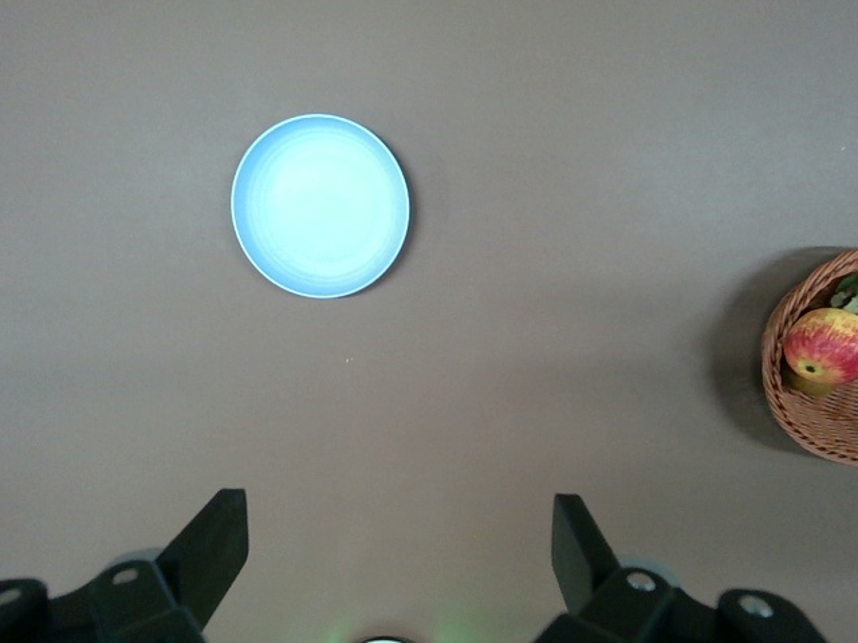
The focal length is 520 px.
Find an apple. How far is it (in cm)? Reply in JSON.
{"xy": [821, 344], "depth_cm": 49.1}
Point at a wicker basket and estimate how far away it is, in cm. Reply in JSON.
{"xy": [821, 422], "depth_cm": 58.7}
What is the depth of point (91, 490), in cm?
67.3
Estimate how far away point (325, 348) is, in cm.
62.6
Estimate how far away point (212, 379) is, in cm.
63.8
